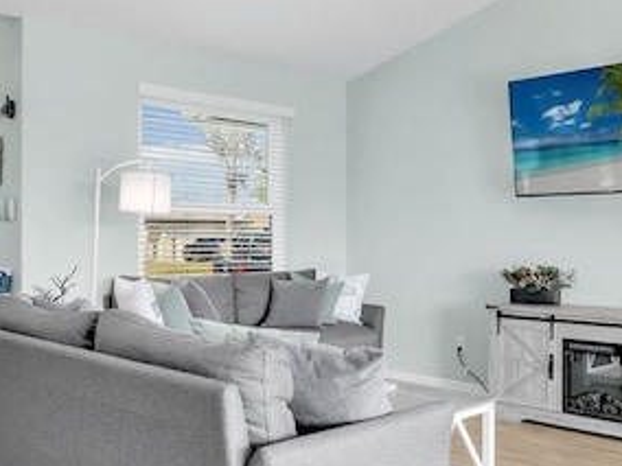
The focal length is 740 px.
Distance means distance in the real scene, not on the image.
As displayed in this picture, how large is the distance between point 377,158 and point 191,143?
1.50 metres

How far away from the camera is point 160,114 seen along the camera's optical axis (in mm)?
5280

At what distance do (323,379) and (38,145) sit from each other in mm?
3157

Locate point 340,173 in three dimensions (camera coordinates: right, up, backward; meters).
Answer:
(0.27, 0.50, -6.21)

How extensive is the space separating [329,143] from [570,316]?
2.70 metres

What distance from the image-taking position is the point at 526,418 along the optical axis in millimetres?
4410

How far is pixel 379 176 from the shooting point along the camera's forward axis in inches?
235

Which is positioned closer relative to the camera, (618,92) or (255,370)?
(255,370)

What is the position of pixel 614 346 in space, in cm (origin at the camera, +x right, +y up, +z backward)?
(172, -64, -402)

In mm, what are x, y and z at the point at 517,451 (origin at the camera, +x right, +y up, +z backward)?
(1120, -1179, -3873)

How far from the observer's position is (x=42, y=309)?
118 inches

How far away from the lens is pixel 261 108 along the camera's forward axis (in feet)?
18.7

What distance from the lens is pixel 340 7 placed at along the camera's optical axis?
4.99m

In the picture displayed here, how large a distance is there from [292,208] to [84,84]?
6.04ft

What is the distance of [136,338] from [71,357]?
0.31 metres

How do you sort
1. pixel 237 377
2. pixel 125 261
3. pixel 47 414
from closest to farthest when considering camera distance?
1. pixel 237 377
2. pixel 47 414
3. pixel 125 261

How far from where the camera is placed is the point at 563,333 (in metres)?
4.21

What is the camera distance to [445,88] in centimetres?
546

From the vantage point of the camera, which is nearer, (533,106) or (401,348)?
(533,106)

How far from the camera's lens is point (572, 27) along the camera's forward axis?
470 centimetres

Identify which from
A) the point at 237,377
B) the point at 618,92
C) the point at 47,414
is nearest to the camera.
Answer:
the point at 237,377

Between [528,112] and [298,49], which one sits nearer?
[528,112]

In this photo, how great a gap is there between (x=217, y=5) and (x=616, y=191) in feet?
8.96
